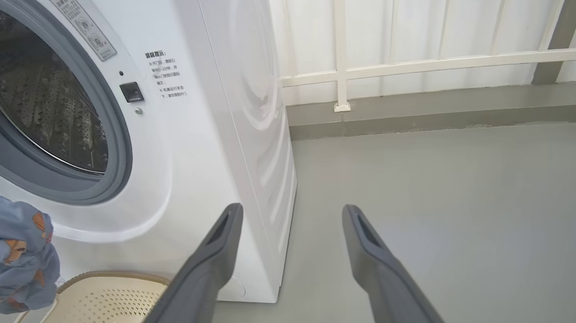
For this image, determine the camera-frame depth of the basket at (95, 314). 0.506 meters.
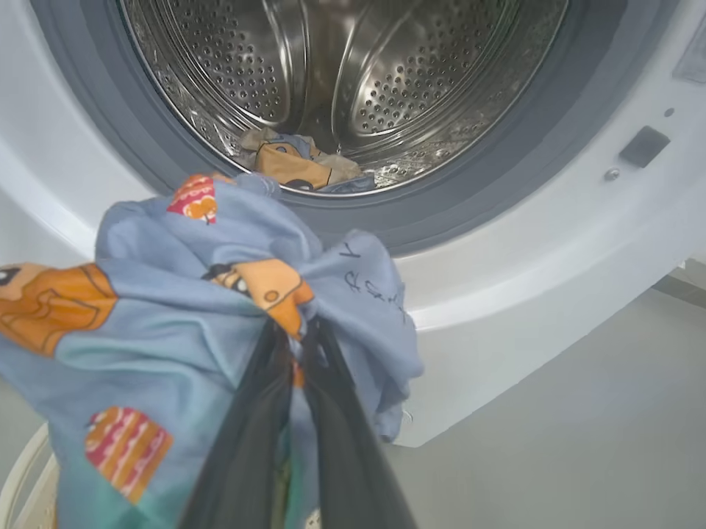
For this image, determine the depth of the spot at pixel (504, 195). 0.258 meters.
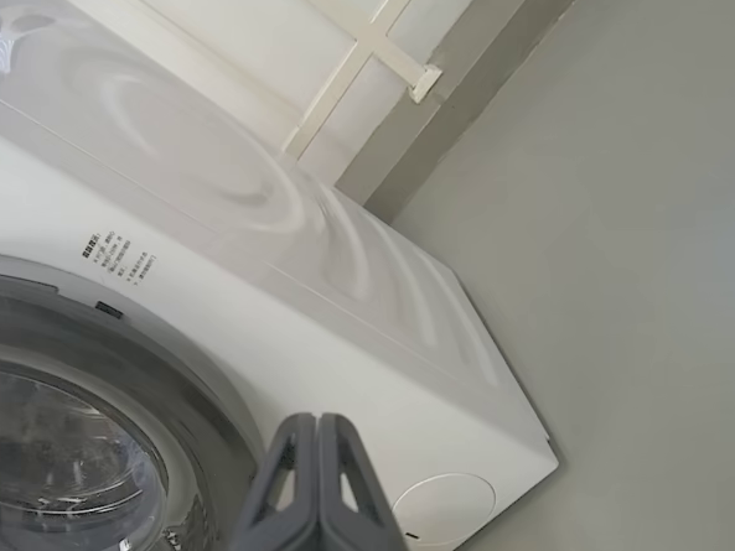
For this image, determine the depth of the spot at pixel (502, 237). 0.946 meters.
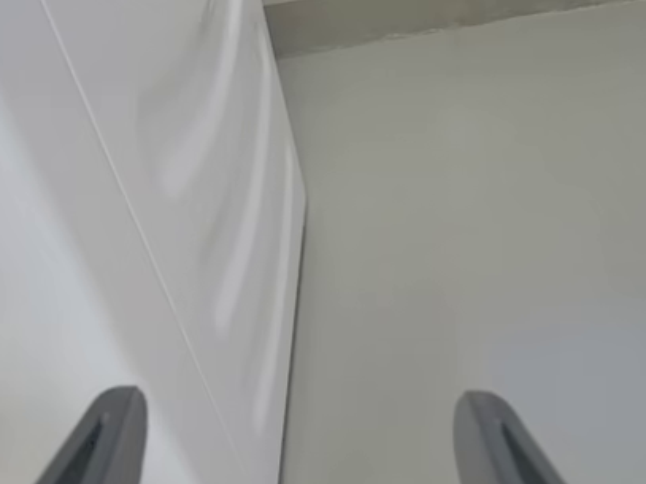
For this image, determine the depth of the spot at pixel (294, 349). 0.633 meters.
